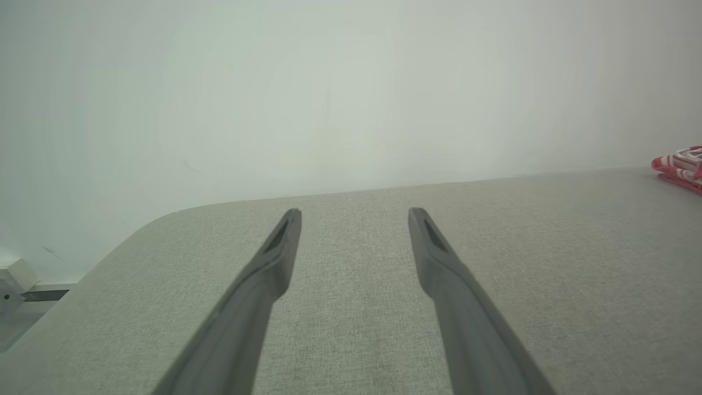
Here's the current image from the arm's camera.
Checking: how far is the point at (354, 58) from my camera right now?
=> 0.532m
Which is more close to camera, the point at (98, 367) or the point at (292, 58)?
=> the point at (98, 367)
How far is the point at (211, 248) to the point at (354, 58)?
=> 0.444m
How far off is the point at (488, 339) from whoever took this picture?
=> 0.064m
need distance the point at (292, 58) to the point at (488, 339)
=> 0.591m
